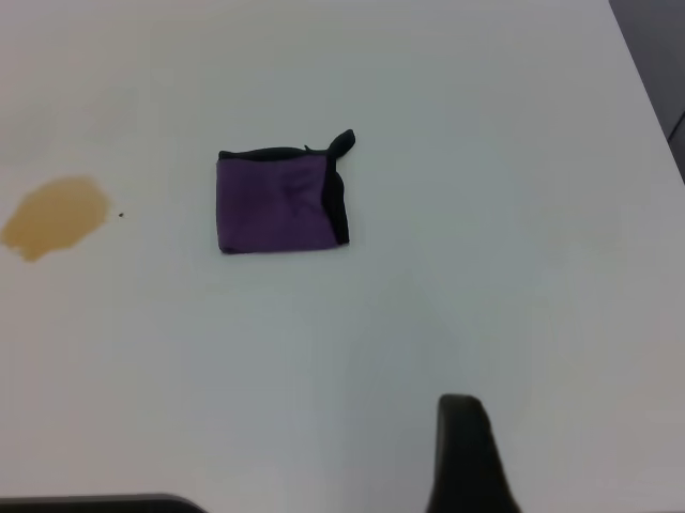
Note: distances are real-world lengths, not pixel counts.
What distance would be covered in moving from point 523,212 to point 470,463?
501 millimetres

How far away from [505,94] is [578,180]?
4.79 inches

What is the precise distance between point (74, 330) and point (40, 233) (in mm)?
108

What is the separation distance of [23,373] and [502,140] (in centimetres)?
45.9

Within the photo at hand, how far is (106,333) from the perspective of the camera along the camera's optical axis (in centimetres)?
51.8

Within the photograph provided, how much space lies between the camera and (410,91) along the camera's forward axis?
65.8cm

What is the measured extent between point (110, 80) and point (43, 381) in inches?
12.98

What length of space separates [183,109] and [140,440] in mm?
334

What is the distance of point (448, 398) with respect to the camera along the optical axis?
0.482m

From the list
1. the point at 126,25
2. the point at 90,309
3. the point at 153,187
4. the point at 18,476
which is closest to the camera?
the point at 18,476

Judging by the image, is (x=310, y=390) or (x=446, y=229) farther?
(x=446, y=229)

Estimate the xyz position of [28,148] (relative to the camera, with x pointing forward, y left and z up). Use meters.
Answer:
(0.628, 0.294, 0.109)

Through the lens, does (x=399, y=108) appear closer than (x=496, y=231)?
No

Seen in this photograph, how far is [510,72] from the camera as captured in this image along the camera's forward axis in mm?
669

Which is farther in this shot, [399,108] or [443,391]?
[399,108]

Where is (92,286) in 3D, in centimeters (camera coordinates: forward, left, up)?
(54.1, 20.2, -2.1)

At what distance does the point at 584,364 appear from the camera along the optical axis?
1.623ft

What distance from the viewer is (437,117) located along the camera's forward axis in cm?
63.8

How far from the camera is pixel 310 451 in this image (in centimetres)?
46.3

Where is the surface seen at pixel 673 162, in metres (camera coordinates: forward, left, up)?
(0.599, -0.307, 0.091)

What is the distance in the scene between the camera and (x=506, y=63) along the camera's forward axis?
676mm

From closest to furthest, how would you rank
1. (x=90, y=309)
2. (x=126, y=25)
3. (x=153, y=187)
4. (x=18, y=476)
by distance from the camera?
(x=18, y=476), (x=90, y=309), (x=153, y=187), (x=126, y=25)

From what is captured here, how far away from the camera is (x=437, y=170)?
23.65 inches
